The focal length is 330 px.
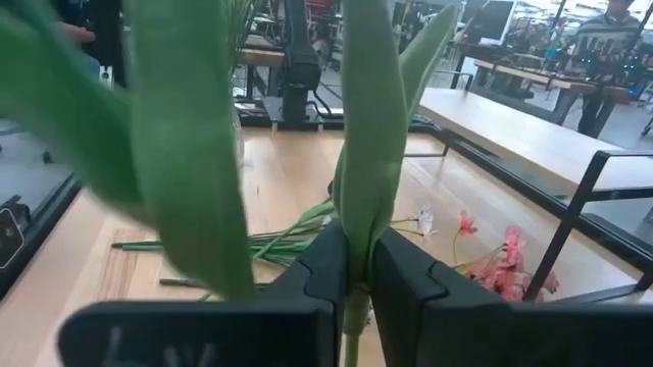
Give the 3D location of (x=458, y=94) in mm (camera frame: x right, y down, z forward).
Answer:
(254, -164, 627)

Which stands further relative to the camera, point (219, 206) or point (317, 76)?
point (317, 76)

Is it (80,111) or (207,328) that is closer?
(207,328)

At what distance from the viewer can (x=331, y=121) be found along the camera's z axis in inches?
31.21

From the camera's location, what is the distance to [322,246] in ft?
0.273

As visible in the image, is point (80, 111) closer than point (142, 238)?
Yes

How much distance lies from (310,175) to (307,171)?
14 mm

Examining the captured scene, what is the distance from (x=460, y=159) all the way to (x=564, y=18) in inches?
150.04

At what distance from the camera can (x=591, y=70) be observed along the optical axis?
128.34 inches

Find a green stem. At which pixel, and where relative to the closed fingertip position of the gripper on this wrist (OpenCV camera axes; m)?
(364,194), offset (0.001, -0.015, -0.017)

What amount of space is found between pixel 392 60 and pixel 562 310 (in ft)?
0.225

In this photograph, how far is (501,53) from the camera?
3751mm

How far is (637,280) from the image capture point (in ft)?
1.393

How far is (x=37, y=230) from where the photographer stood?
1.123 ft

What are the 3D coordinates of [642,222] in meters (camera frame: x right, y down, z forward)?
(0.473, 0.063, 0.489)

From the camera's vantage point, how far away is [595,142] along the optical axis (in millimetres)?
442

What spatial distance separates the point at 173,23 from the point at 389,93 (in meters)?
0.053

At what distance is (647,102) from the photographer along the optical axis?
11.628 feet
